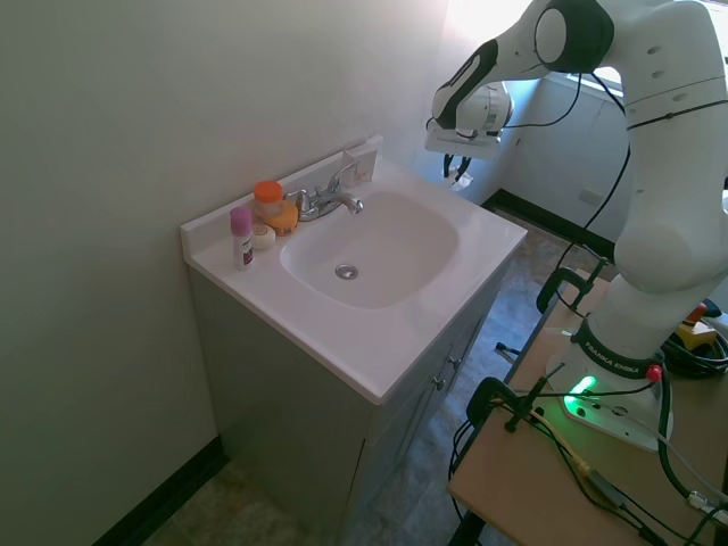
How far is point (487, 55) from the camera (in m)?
0.834
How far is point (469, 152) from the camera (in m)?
1.197
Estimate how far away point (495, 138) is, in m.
1.150
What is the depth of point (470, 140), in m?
1.173
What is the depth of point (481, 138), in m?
1.150
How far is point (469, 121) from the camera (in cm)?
99.5
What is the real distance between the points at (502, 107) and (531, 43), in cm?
22.1
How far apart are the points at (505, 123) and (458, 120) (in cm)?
11.5
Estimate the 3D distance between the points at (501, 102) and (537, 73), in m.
0.168
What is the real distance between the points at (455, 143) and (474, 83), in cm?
30.5
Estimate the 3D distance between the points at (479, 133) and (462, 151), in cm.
7.6
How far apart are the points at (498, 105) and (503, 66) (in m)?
0.169
